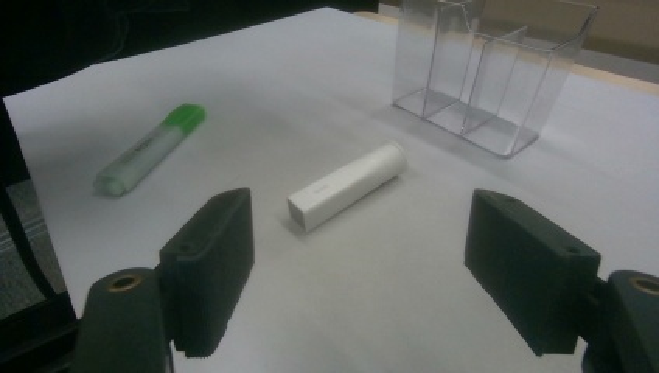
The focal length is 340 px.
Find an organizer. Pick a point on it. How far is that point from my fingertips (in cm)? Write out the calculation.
Where the fingertips would meet: at (355, 206), depth ≈ 11.2 cm
Organizer: at (485, 53), depth ≈ 23.9 cm
Ahead = object depth - fingertip depth = 23.9 - 11.2 = 12.7 cm
Right of the fingertips ≈ 10.3 cm
Down from the fingertips ≈ -10.1 cm
Straight-line distance = √(ahead² + right² + down²) = √(12.7² + 10.3² + (-10.1)²) = 19.2 cm
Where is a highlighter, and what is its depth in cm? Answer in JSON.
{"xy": [120, 176], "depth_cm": 24.0}
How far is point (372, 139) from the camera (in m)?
0.293
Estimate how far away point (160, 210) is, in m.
0.232
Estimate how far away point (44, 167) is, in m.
0.272
